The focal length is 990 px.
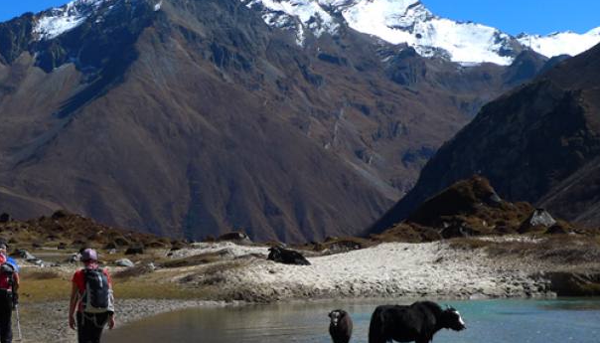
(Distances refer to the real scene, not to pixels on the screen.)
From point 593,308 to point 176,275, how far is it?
85.3ft

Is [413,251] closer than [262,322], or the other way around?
[262,322]

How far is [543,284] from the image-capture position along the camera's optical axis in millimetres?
58424

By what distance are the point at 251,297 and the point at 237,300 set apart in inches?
33.6

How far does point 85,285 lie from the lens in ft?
69.5

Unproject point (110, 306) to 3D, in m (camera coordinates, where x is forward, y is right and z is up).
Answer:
(21.18, -4.05, -2.89)

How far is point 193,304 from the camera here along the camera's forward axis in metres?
52.1

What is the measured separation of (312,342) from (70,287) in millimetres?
24476

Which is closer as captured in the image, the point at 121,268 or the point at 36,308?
the point at 36,308

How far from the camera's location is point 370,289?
58059 mm

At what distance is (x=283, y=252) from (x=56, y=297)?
19.8 m

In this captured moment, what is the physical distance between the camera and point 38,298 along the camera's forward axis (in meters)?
51.4

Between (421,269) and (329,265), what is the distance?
7.12 metres

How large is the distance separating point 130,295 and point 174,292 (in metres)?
2.64

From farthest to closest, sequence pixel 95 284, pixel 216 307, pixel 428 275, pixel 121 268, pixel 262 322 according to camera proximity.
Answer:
1. pixel 121 268
2. pixel 428 275
3. pixel 216 307
4. pixel 262 322
5. pixel 95 284

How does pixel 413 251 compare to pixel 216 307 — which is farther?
pixel 413 251

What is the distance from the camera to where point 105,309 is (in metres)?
21.1

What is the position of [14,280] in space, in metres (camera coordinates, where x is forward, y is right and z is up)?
(24.99, -7.20, -2.76)

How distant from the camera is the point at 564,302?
52239 mm

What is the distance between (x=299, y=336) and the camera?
120ft

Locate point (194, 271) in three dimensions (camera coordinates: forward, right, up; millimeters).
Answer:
(61666, -6592, -6254)

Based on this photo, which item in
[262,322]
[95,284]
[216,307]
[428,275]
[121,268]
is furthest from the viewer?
[121,268]

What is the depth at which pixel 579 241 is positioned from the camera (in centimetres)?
6456
